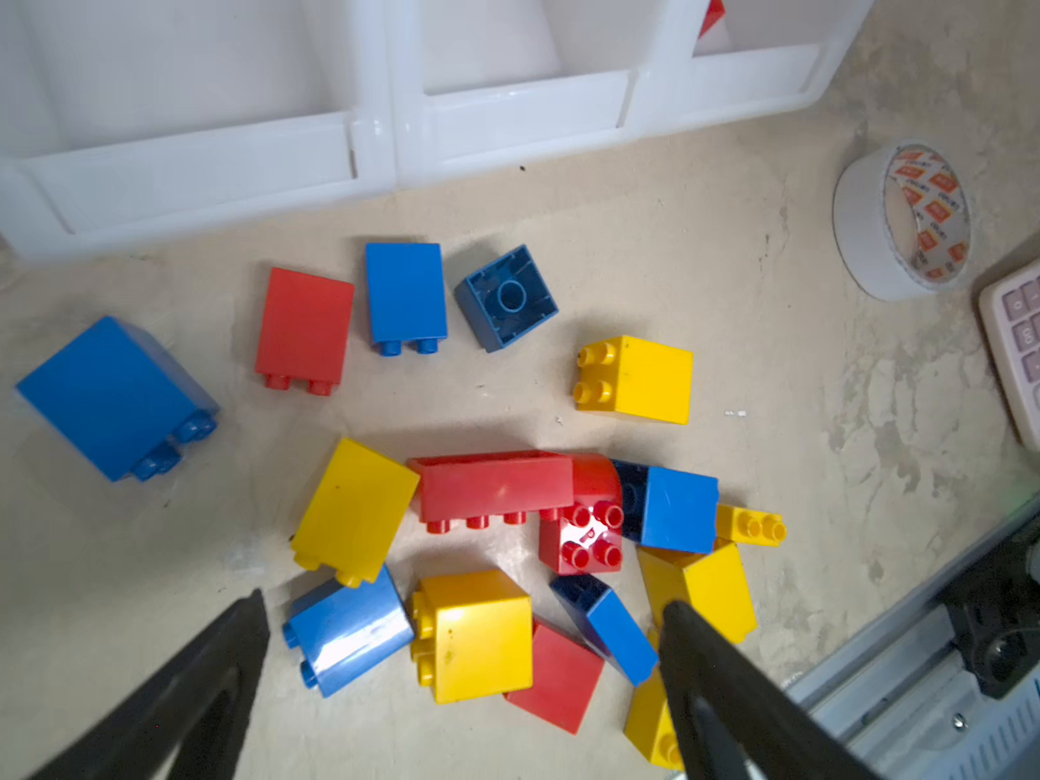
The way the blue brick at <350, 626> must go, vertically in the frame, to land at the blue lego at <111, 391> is up.
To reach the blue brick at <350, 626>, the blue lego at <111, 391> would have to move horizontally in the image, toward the right.
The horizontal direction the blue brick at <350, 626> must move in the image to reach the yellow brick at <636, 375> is right.
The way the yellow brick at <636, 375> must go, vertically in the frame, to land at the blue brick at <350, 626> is down.
